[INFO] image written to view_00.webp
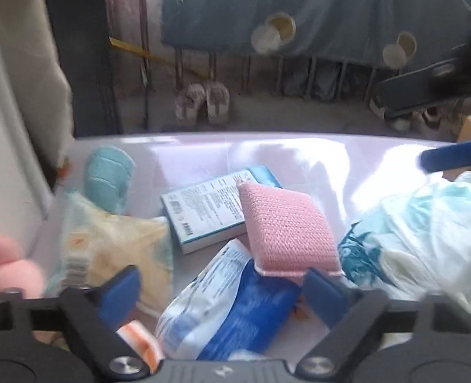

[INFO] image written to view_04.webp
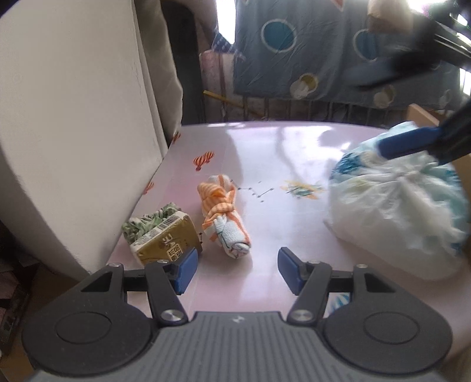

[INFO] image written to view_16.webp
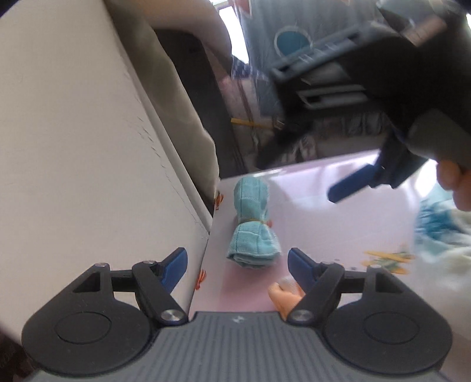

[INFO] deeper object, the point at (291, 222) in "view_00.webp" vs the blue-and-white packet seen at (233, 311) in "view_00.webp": point at (291, 222) in "view_00.webp"
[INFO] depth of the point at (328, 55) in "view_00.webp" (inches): 51
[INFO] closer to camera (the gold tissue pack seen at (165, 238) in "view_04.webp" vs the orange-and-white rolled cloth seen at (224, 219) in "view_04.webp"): gold tissue pack
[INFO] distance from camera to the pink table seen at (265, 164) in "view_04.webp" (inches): 16
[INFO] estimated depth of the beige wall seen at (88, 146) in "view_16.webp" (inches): 7
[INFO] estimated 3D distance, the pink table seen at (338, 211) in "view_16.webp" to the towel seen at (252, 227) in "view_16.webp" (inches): 6
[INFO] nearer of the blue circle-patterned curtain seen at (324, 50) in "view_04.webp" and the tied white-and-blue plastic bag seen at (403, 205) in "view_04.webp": tied white-and-blue plastic bag
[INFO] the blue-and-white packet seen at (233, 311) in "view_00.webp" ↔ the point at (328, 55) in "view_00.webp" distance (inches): 52
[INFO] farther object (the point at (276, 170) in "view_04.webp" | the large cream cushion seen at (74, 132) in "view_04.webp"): point at (276, 170) in "view_04.webp"
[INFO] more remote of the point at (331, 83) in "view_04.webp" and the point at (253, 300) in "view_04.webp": point at (331, 83) in "view_04.webp"
